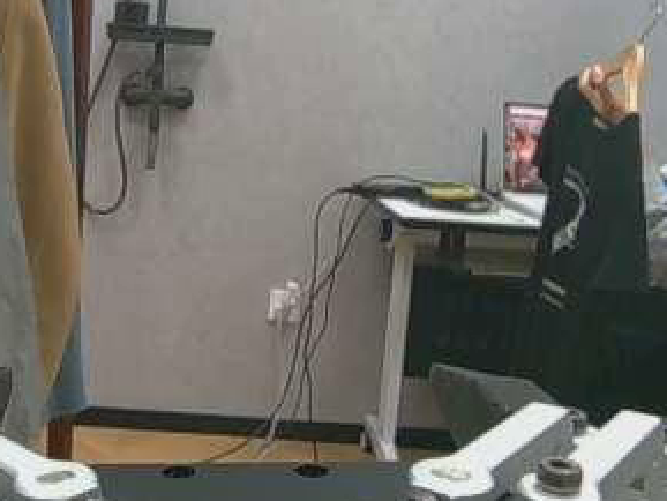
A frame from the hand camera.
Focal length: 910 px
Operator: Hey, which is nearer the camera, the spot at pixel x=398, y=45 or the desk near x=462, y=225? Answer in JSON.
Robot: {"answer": "desk near x=462, y=225"}
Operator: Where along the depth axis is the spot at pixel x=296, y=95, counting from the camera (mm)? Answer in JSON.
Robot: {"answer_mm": 2401}
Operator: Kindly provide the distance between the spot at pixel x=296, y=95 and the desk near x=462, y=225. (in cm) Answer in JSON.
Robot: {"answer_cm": 64.3}
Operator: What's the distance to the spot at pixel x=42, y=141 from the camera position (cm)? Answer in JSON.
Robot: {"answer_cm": 92.8}
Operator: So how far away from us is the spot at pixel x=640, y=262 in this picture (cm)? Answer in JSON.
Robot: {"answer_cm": 145.0}
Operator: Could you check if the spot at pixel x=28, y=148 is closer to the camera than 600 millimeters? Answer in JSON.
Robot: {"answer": false}
